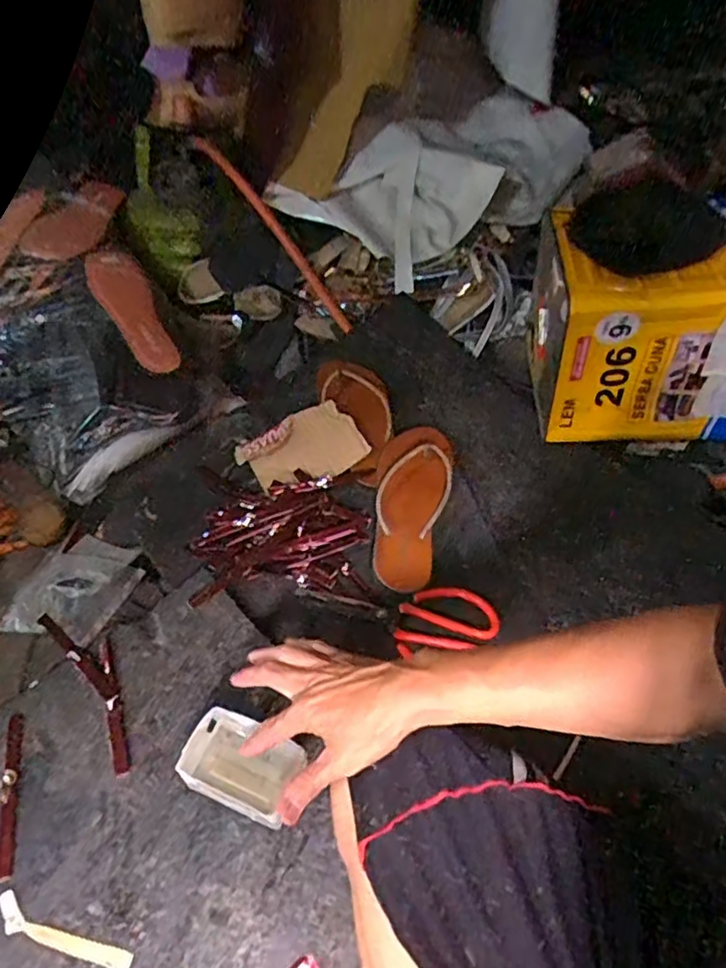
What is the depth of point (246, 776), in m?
0.522
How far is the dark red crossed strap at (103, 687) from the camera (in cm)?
61.5
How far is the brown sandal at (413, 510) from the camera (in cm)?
75.9
